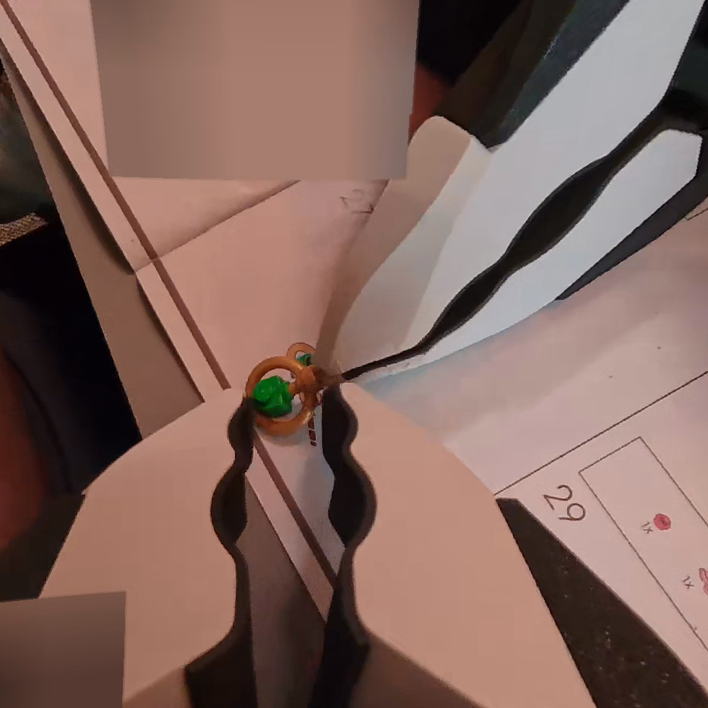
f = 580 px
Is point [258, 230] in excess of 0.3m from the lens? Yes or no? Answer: No
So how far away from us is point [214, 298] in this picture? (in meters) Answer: 0.159m
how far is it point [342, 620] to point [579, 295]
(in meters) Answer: 0.116m
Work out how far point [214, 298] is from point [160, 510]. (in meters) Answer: 0.084m
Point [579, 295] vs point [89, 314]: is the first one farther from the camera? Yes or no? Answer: No
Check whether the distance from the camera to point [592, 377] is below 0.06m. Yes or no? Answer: No
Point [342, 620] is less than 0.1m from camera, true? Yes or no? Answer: Yes
